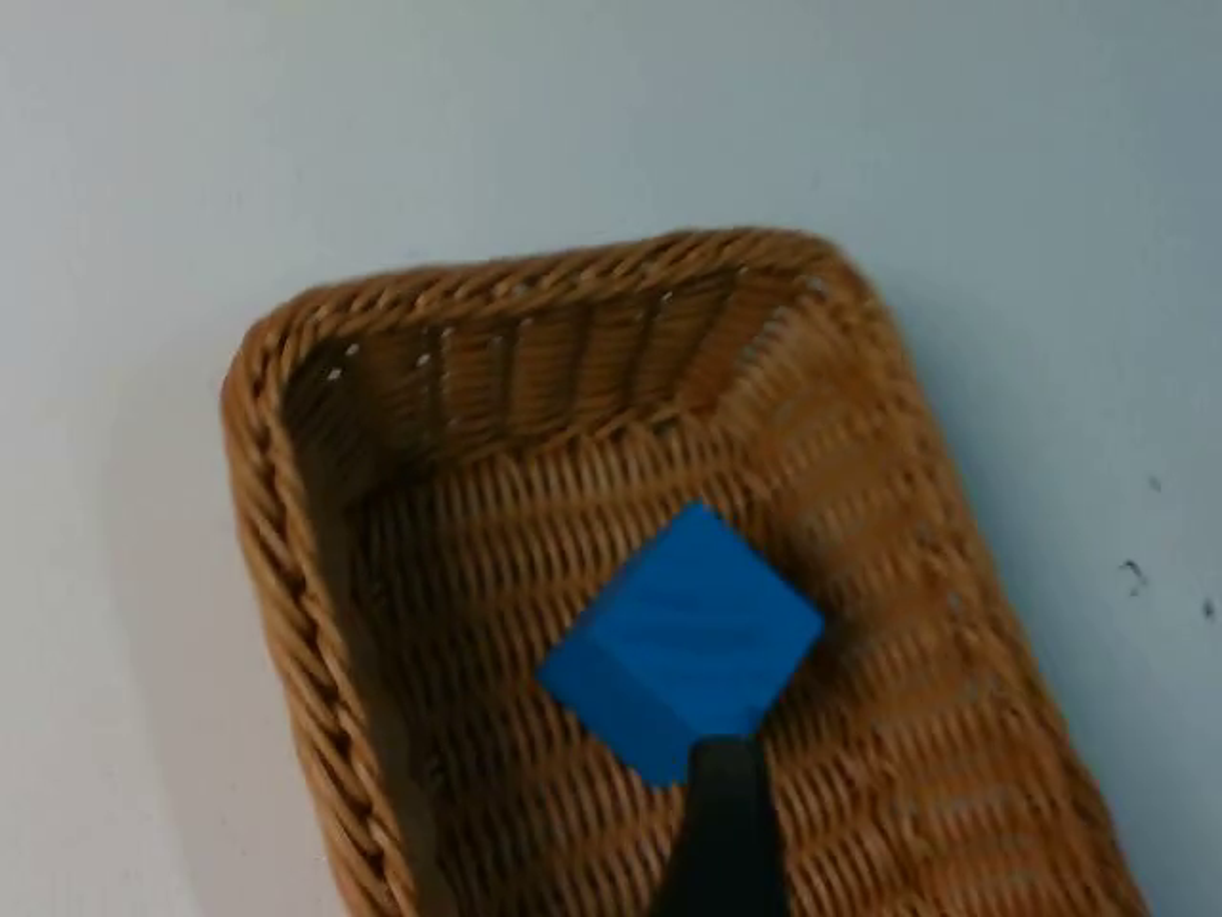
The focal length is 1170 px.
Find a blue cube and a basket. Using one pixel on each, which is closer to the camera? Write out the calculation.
Blue cube: pixel (690, 644), depth ≈ 31.5 cm
Basket: pixel (461, 440), depth ≈ 36.3 cm
Compare the depths: 31.5 < 36.3
Answer: blue cube
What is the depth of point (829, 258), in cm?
36.9
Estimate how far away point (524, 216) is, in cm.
42.9
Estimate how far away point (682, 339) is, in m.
0.373
